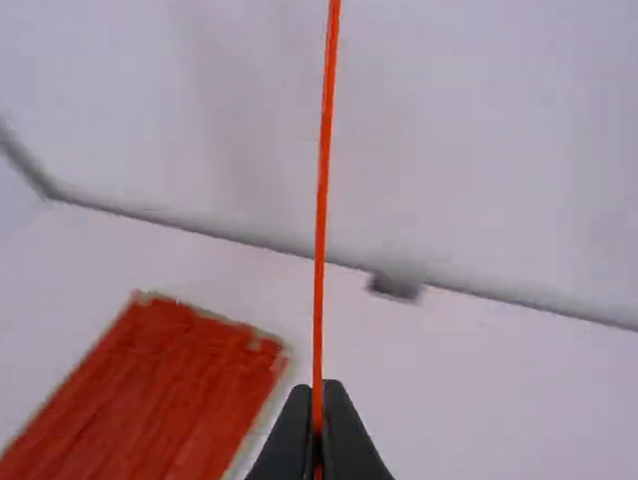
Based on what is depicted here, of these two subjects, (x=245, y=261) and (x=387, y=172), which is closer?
(x=387, y=172)

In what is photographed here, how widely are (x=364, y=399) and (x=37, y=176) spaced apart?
779 millimetres

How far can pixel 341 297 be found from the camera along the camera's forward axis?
20.12 inches

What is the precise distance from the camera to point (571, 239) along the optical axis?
0.380 m

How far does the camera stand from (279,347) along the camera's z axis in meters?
0.471

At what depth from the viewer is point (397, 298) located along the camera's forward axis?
0.492 meters

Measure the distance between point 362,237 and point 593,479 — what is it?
0.314m

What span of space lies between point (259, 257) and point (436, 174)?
287 mm

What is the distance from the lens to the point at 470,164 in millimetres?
373

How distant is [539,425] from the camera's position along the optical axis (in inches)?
14.28

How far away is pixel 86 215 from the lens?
0.770m

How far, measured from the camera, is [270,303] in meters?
0.529

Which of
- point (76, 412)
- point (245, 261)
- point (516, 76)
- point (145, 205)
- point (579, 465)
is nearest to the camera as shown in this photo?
point (516, 76)

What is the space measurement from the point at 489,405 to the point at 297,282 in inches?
10.34

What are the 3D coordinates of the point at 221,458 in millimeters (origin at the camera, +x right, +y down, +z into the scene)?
(-93, 209, 397)

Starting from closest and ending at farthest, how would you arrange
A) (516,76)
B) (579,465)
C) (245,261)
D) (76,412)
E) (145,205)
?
1. (516,76)
2. (579,465)
3. (76,412)
4. (245,261)
5. (145,205)

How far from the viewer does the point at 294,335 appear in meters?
0.488

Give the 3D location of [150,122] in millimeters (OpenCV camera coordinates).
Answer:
(-219, -152, 551)

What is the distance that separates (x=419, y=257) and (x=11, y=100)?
0.684 meters

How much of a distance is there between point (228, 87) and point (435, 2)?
0.231m

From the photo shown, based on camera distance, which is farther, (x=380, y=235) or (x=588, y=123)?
(x=380, y=235)

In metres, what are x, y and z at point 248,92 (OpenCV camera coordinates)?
(-0.072, -0.150, 0.435)

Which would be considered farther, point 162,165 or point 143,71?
point 162,165
